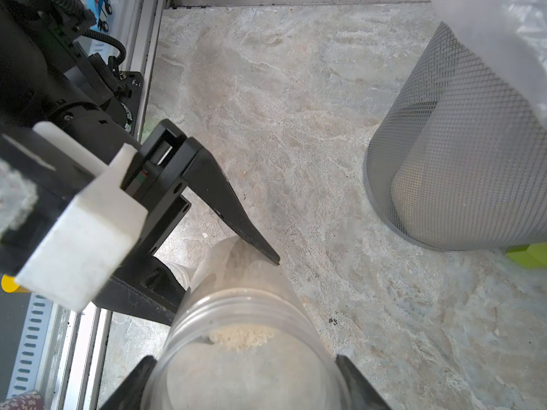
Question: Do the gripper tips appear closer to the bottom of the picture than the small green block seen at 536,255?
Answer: Yes

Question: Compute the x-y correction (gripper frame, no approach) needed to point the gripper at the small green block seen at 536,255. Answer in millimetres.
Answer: Right 378mm, down 96mm

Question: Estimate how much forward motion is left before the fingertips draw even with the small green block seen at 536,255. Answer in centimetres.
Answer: 21.8cm

